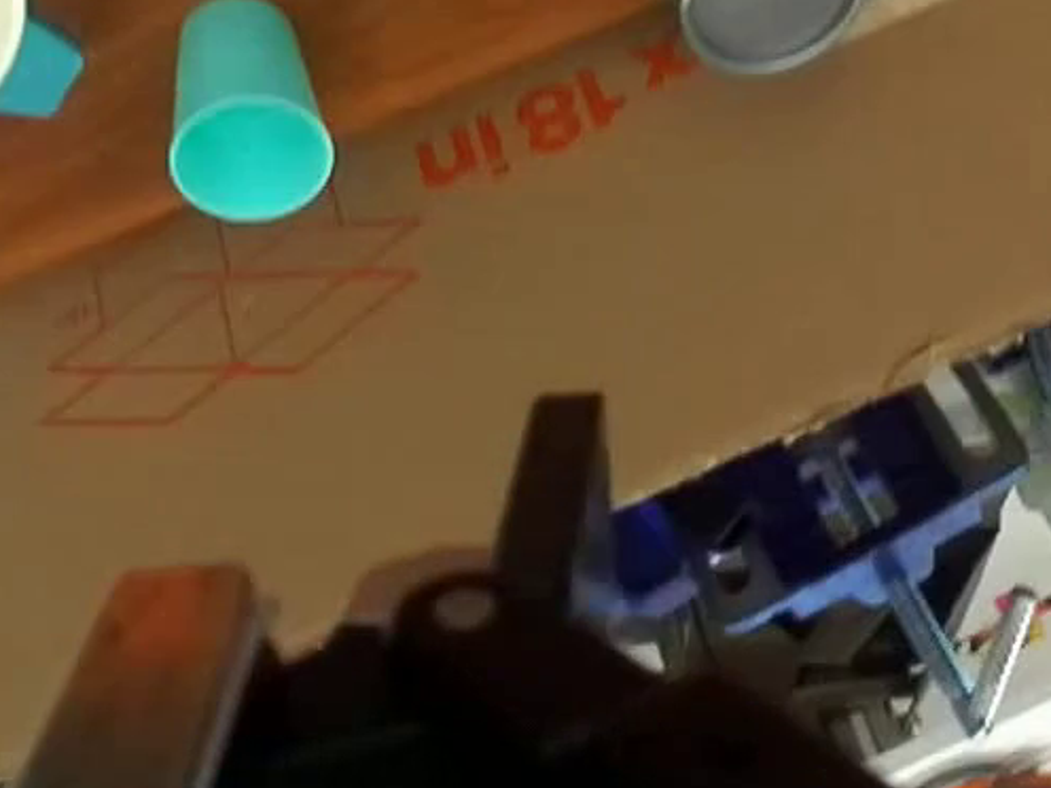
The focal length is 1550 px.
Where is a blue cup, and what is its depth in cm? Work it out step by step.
Position in the image: (255, 147)
Edge pixels: (176, 109), (314, 109)
Apparent size = 314 - 176 = 138 px
Physical size ≈ 4.1 cm
Distance = focal length · physical size / apparent size = 1550 · 4.1 / 138 = 46.1 cm
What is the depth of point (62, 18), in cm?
50.4
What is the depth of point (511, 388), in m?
0.535
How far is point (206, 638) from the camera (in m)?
0.106
